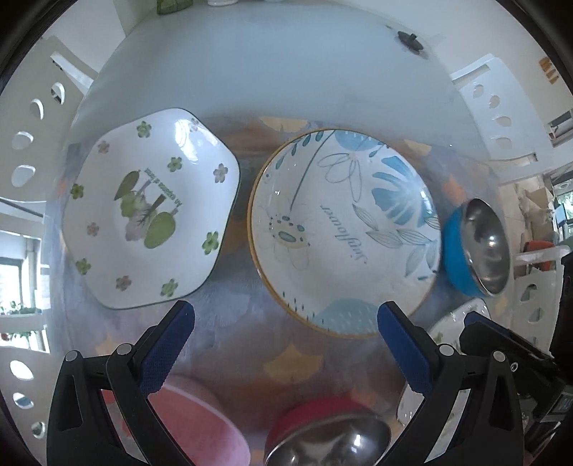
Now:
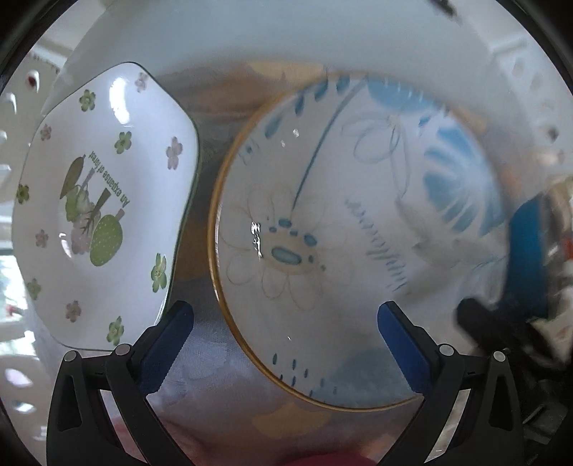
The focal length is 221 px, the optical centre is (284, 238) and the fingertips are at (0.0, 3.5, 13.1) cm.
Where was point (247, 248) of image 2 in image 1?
[265, 230]
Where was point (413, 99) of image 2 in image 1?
[364, 141]
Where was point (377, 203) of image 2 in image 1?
[340, 207]
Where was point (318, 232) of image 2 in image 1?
[305, 224]
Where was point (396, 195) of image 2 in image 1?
[353, 201]
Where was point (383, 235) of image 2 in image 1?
[344, 225]
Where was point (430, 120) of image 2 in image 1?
[377, 153]
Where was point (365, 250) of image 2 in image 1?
[334, 234]
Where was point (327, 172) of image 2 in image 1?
[309, 189]
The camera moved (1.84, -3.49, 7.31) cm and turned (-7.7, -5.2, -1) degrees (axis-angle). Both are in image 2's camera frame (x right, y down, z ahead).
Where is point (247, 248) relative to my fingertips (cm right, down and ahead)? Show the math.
Match in image 1: (265, 230)
Lens distortion: small
Without the rotation = (265, 230) rotated by (7.7, 5.2, 1) degrees = (285, 200)
Disparity in y = 200 - 248 = -48 px
Pixels from centre = 200 - 238 = -38 px
Depth = (focal length × move down - pixels from centre × move ahead) / disparity = (221 × (-3.49) - (-38) × 7.31) / (-48) = (-771.29 - (-277.78)) / (-48) = -493.51 / (-48) = 10.3 cm
Right of the camera = (x - centre x) × depth / focal length = (247 - 284) × 10.3 / 221 = -1.7 cm
Down from the camera = (y - centre y) × depth / focal length = (248 - 238) × 10.3 / 221 = 0.5 cm
Offset = (right, down, depth) - fingertips = (-1.7, 0.5, 10.3) - (0.0, 3.5, 13.1) = (-1.7, -3.0, -2.8) cm
Would the fingertips close on that exact spot? no
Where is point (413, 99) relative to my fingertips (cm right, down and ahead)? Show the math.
Match in image 1: (364, 141)
Lens distortion: too large to triangulate
Depth by eye ≈ 11.4 cm
Right of the camera ≈ 9.2 cm
Down from the camera ≈ -10.0 cm
Offset = (right, down, depth) - fingertips = (9.2, -10.0, 11.4) - (0.0, 3.5, 13.1) = (9.2, -13.5, -1.7) cm
Would the fingertips close on that exact spot? no
